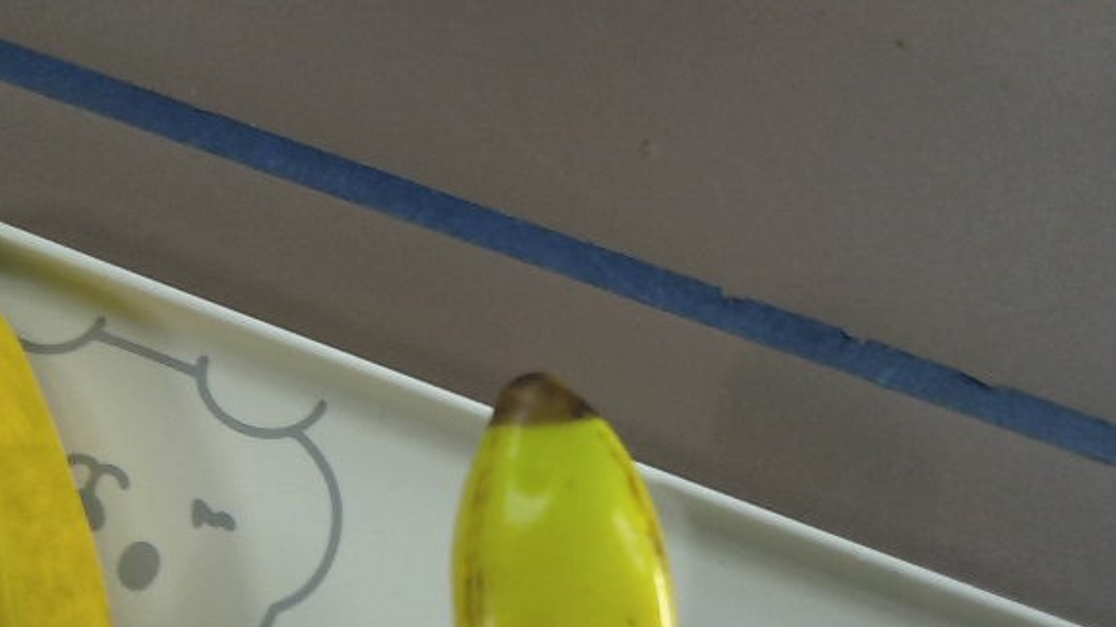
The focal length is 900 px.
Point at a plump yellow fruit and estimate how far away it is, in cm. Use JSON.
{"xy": [563, 585], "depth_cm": 11.8}
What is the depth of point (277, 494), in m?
0.204
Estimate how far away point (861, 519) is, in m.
0.209
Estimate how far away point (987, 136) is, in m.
0.224
